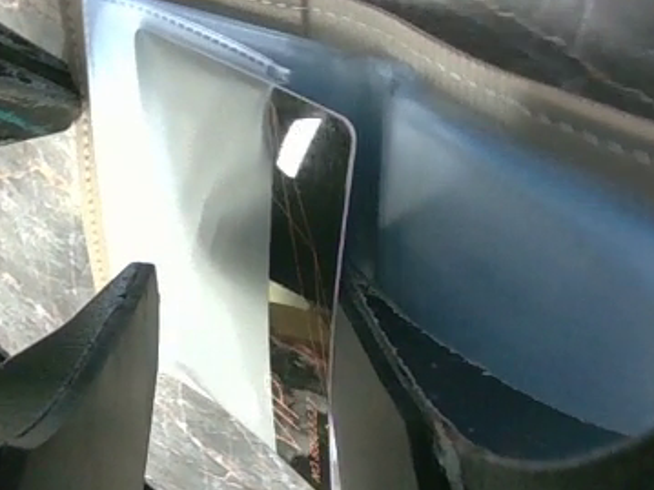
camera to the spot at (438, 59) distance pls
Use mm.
120 mm

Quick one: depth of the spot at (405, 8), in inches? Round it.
5 in

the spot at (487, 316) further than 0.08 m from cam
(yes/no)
Yes

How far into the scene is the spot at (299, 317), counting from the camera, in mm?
146 mm

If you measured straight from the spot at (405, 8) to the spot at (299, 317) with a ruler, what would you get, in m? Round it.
0.06 m

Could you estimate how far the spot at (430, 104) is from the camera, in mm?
123 mm

